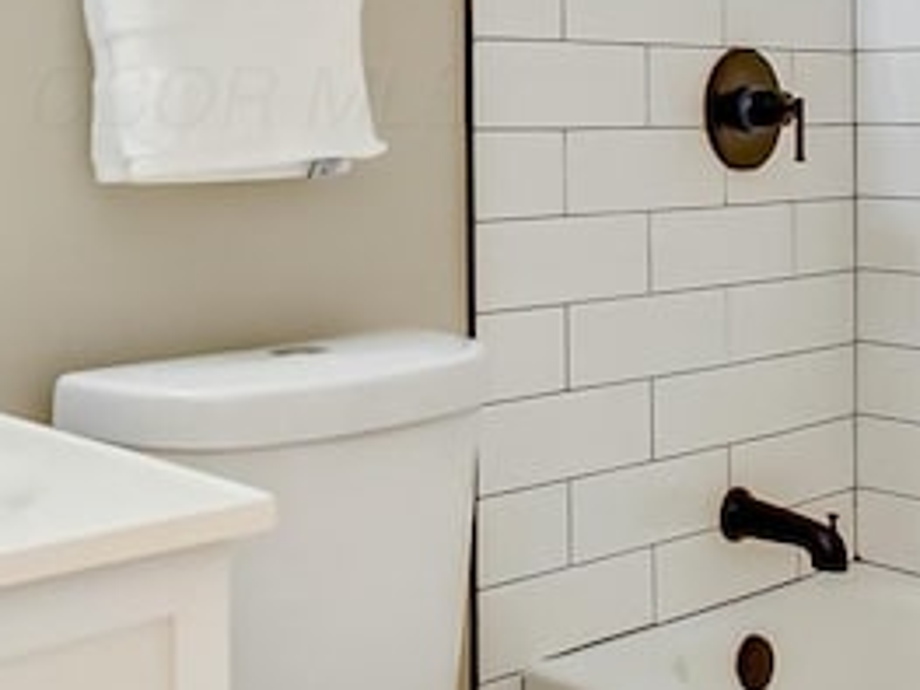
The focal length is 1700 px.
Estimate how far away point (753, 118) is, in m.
2.35
